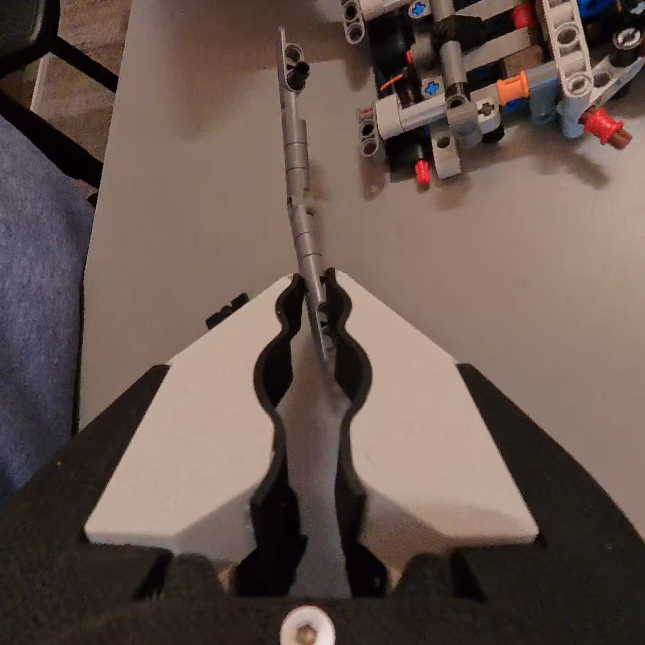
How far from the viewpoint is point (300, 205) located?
6.07 inches

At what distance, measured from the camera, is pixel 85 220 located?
0.275m

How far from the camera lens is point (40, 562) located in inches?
2.33

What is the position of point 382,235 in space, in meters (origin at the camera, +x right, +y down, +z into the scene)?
(0.023, -0.035, 0.180)

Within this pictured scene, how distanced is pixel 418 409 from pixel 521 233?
0.100 meters

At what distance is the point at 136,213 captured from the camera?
0.801ft

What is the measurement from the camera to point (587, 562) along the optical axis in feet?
0.202

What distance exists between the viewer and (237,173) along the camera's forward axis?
8.51 inches

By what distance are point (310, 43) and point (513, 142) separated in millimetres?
105

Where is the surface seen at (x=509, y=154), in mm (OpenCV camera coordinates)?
(66, -59, 162)

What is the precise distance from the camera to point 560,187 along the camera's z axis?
0.154m

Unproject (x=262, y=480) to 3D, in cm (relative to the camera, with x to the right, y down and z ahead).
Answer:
(-0.9, 2.4, 7.1)

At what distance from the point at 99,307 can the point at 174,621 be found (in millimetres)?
229

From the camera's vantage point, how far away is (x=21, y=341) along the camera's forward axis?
0.701ft

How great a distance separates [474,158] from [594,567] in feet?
0.466

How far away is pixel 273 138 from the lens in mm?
209
